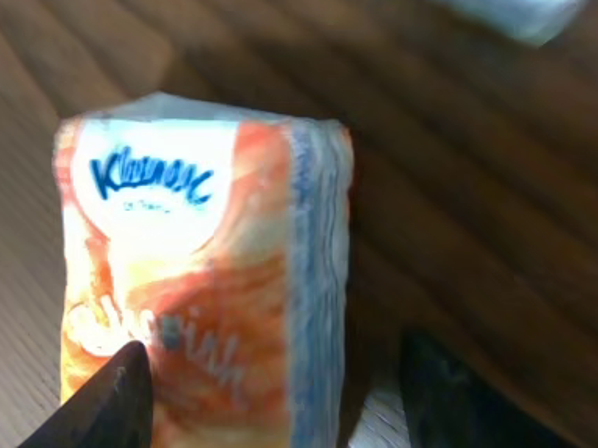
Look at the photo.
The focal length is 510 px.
left/right distance from the fingertips to the packet at column 203, row 184
Report lengths in m. Return JSON. Use signs: + is left. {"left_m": 0.009}
I want to point straight at the packet at column 203, row 184. In my camera view, up or down? Return JSON. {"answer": "up"}
how far do the fingers have to go forward to get to the packet at column 203, row 184
Report lengths in m. Return JSON. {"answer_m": 0.005}
